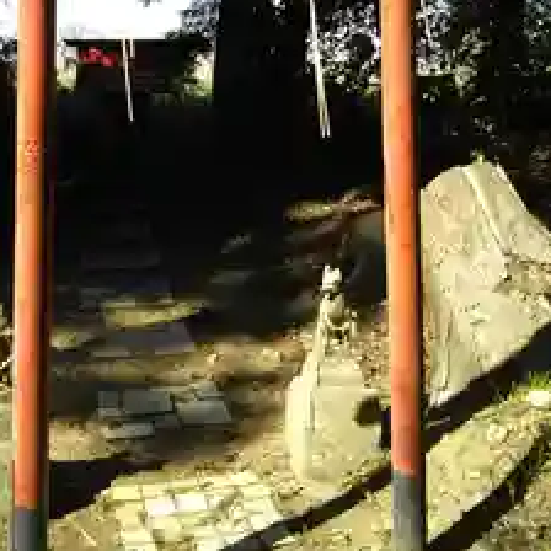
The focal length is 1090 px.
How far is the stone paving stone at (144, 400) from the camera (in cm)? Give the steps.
Opposite edges: (121, 404), (172, 400)
Physical size ≈ 33.6 cm
Apparent size = √((172 − 121)² + (404 − 400)²) = 51 px
Depth = focal length × physical size ÷ apparent size = 1090 × 33.6 ÷ 51 = 718.1 cm
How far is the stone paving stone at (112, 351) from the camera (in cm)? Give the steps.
Opposite edges: (92, 351), (132, 352)
Physical size ≈ 31.5 cm
Apparent size = √((132 − 92)² + (352 − 351)²) = 40 px
Depth = focal length × physical size ÷ apparent size = 1090 × 31.5 ÷ 40 = 858.4 cm
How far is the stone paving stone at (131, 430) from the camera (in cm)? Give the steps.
Opposite edges: (102, 432), (154, 429)
Physical size ≈ 32.2 cm
Apparent size = √((154 − 102)² + (432 − 429)²) = 52 px
Depth = focal length × physical size ÷ apparent size = 1090 × 32.2 ÷ 52 = 675.0 cm
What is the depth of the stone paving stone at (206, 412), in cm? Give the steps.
Opposite edges: (176, 412), (229, 412)
Physical size ≈ 34.4 cm
Apparent size = 229 − 176 = 53 px
Depth = focal length × physical size ÷ apparent size = 1090 × 34.4 ÷ 53 = 707.5 cm
